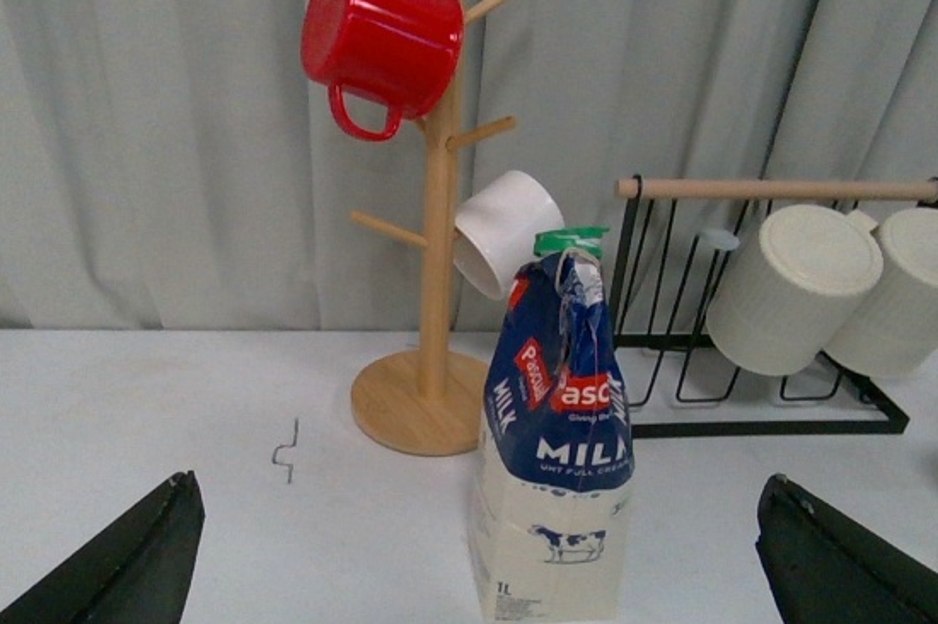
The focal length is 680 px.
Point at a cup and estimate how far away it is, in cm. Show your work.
Pixel: (381, 40)
Edge pixels: (302, 30), (451, 79)
Span in the image = sqrt((451 - 302)**2 + (79 - 30)**2) = 157 px
True span ~ 9.0 cm
Depth = focal length * true span / span in the image = 680 * 9.0 / 157 = 39.0 cm
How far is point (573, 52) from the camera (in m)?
0.478
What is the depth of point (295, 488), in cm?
46.3
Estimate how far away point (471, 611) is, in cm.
38.1
